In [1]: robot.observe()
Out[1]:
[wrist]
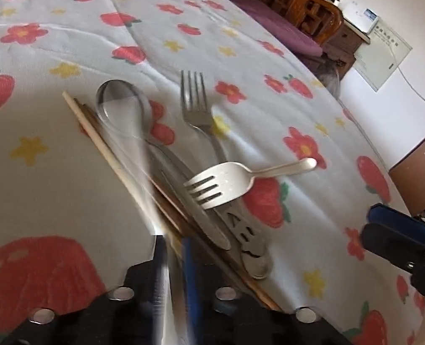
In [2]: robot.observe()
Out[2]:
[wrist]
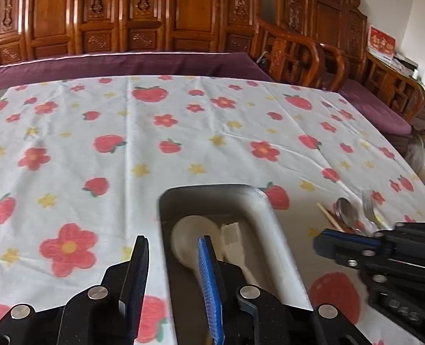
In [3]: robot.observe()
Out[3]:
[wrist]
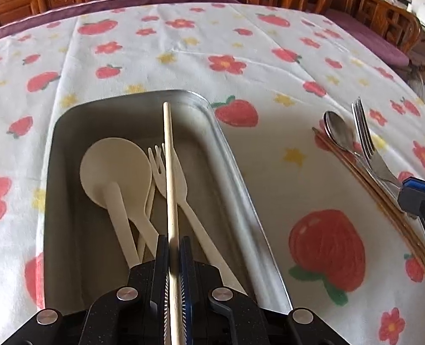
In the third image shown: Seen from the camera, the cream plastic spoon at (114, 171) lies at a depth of 186 mm.
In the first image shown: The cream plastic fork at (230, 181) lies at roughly 164 mm from the camera.
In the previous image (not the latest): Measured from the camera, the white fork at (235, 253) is 270 mm away.
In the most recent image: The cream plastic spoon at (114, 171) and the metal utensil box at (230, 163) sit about 88 mm from each other.
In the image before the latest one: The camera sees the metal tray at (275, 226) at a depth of 261 mm.
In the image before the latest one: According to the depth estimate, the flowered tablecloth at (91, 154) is 365 mm from the camera.
